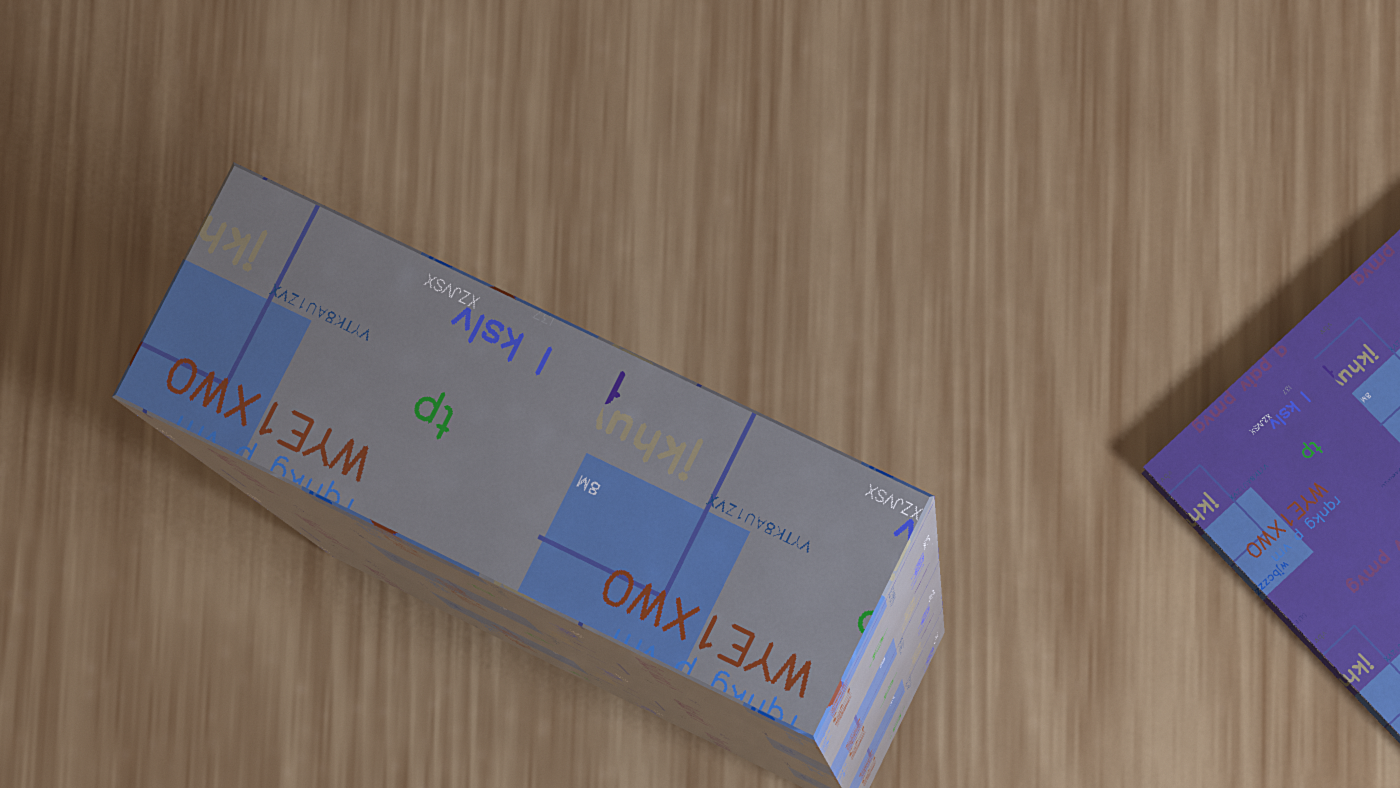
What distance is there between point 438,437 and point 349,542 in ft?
0.506

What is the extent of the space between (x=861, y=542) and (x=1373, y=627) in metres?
0.322

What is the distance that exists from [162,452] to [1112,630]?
0.301m

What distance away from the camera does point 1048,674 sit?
3.696ft

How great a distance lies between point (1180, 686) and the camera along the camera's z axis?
1123 mm

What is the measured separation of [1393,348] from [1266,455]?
51 millimetres

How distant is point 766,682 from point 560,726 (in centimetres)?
31.2

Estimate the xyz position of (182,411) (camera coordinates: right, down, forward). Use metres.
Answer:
(-0.119, 0.004, 0.850)

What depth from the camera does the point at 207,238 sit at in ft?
2.811

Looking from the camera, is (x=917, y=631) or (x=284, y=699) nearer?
(x=917, y=631)

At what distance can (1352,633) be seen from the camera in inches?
43.60

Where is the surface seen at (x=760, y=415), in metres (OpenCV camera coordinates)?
(0.014, 0.005, 0.841)

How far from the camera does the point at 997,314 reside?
1146 mm

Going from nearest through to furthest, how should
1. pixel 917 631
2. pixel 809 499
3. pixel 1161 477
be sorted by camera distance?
pixel 809 499 → pixel 917 631 → pixel 1161 477

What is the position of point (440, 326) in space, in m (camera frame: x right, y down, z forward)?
(-0.060, -0.016, 0.849)

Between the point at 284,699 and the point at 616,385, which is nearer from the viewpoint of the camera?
the point at 616,385

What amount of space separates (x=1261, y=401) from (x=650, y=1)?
0.756 feet

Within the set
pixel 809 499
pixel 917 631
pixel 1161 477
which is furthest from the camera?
pixel 1161 477

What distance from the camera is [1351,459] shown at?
3.662 ft

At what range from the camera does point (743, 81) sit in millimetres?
1164

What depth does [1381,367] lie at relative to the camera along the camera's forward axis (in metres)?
1.120

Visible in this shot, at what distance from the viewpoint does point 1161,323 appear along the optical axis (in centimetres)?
114.2
